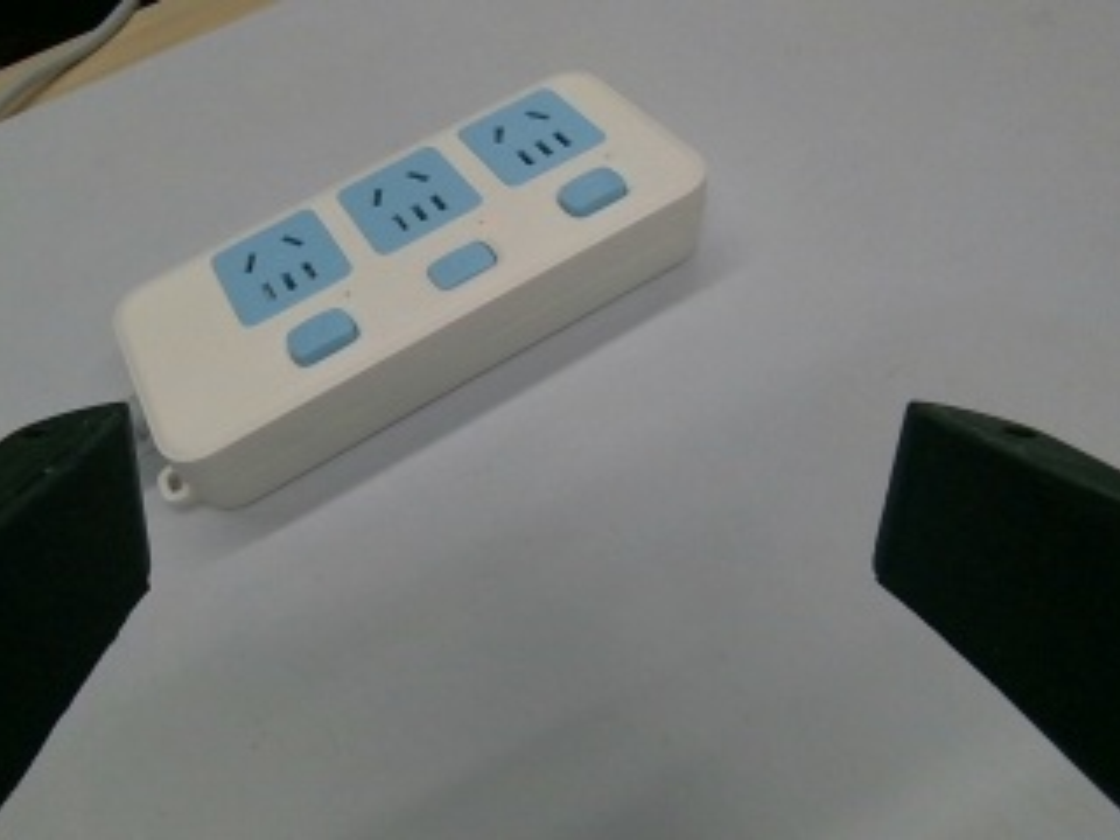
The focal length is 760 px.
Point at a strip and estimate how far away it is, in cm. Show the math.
Location: (414, 285)
Endpoints: (148, 421), (670, 136)
Span in the image = sqrt((670 - 148)^2 + (421 - 136)^2) = 595 px
True span ≈ 16.3 cm
Distance from the camera = focal length * true span / span in the image = 760 * 16.3 / 595 = 20.8 cm
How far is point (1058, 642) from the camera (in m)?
0.073
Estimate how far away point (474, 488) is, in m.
0.199
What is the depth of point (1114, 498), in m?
0.067
